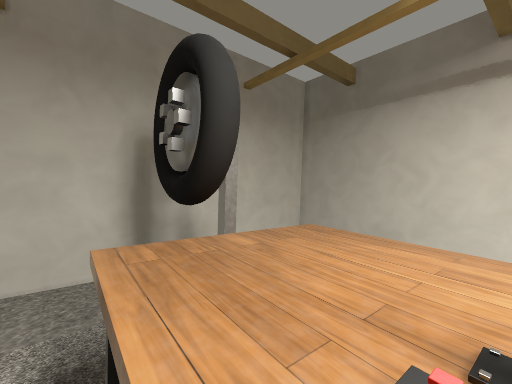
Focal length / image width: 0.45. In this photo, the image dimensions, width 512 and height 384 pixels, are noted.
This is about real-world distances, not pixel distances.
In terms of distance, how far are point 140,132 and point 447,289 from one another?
10.430ft

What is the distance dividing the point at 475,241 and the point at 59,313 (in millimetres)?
4300

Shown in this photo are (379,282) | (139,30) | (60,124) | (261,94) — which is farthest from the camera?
(261,94)

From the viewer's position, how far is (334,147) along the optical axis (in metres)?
4.231

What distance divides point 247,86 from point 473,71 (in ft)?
9.331

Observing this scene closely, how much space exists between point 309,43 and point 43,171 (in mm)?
3444

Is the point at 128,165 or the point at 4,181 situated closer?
the point at 4,181

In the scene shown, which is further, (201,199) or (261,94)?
(261,94)

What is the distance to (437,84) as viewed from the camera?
3.056 m

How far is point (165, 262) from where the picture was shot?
3.306 ft

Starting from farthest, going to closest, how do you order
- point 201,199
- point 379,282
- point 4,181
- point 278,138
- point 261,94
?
point 278,138 > point 261,94 > point 4,181 > point 201,199 > point 379,282

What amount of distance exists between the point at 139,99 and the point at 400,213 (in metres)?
3.760

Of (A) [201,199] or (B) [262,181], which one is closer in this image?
(A) [201,199]

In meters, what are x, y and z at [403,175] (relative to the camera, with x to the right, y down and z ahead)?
(2.050, -0.229, 3.362)

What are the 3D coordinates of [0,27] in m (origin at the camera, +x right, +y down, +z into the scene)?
(-2.341, -1.507, 2.216)

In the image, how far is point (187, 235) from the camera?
11.241 feet

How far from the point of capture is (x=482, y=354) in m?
0.489

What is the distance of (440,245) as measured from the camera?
9.933ft

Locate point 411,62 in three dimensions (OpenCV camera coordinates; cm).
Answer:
(211.3, -176.0, 328.7)

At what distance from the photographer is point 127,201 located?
9.626ft

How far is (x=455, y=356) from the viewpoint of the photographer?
50.1 cm

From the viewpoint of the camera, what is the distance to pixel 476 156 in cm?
276.3

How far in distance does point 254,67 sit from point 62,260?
12.224 ft
